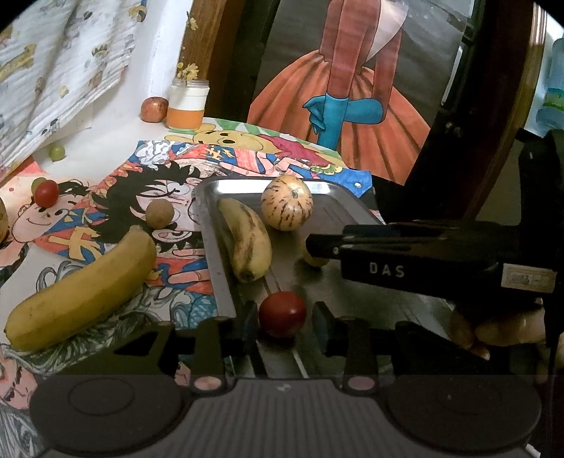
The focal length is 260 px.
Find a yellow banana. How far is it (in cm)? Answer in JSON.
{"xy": [85, 289], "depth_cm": 11.3}
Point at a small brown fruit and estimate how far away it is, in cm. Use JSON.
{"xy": [159, 214], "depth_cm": 20.8}
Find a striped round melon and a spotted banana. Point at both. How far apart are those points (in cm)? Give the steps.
Striped round melon: at (286, 203), depth ≈ 23.4 cm
Spotted banana: at (247, 240), depth ≈ 19.5 cm
Offset across the image ≈ 4.5 cm
Depth offset = 23.4 − 19.5 = 3.9 cm
Distance = √(offset across the image² + depth offset²) = √(4.5² + 3.9²) = 6.0 cm
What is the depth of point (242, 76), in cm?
66.4
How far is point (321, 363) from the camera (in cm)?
15.5
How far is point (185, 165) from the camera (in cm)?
33.1
